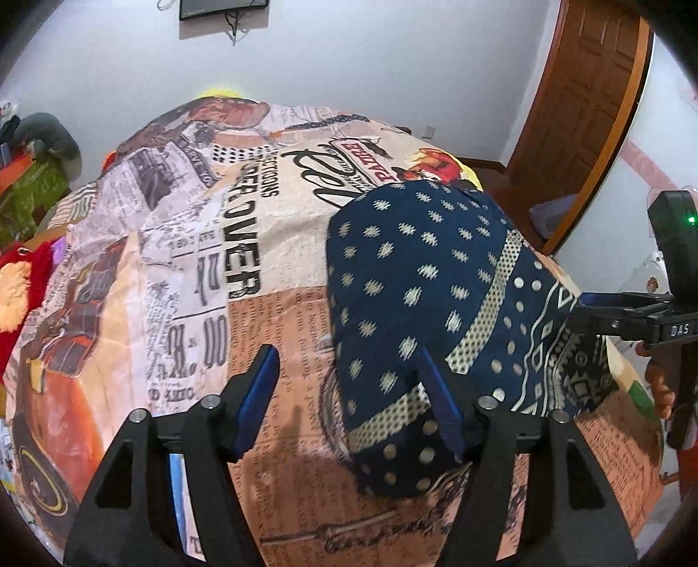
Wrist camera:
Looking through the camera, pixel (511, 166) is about 1.808 m away.
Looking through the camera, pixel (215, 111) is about 0.474 m away.
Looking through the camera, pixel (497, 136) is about 1.736 m away.
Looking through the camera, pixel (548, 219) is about 1.317 m away.
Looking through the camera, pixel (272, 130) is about 0.510 m away.
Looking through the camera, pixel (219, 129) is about 0.456 m away.
